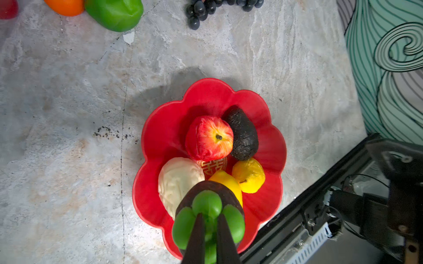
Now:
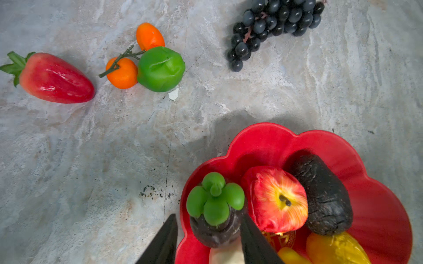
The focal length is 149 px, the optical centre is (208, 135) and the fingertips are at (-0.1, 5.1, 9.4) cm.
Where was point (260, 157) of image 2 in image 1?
[207, 108]
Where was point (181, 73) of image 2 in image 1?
[139, 16]
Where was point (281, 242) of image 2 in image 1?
[216, 170]
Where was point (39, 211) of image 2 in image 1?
out of view
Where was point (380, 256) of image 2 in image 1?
[270, 171]
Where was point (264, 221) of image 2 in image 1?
[204, 150]
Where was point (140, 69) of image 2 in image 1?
out of view
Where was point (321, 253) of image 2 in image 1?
[239, 171]
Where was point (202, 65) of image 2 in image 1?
[160, 13]
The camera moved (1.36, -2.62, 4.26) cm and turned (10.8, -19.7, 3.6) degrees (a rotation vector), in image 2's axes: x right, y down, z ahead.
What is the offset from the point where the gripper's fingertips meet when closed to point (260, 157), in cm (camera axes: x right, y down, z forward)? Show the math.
In image 1: (207, 108)
Lens distortion: small, but non-square pixels can throw off triangulation
Depth by eye ≈ 19.7 cm
Right of the camera ≈ 6.9 cm
Down from the camera ≈ 2.7 cm
Offset = (right, down, depth) − fingertips = (6.9, 2.7, 19.7) − (-0.1, 5.1, 9.4) = (7.0, -2.4, 10.3) cm
Would closing now pinch that exact spot? no
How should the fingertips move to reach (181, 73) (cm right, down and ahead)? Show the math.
In image 1: (139, 16)
Lens distortion: small
With the camera's turn undone = (139, 16) rotated by (-10.8, 19.7, -3.6) degrees = (194, 66)
Disparity in x = 194 − 181 = 13 px
Pixels from centre = 194 − 208 = -14 px
Depth = (focal length × move right − pixels from centre × move ahead) / disparity = (149 × 1.36 − (-14) × 4.26) / 13 = (202.64 − (-59.64)) / 13 = 262.28 / 13 = 20.2 cm
Right of the camera ≈ -3.7 cm
Down from the camera ≈ -7.9 cm
Offset = (right, down, depth) − fingertips = (-3.7, -7.9, 20.2) − (-0.1, 5.1, 9.4) = (-3.6, -13.0, 10.8) cm
Would closing now pinch that exact spot? no
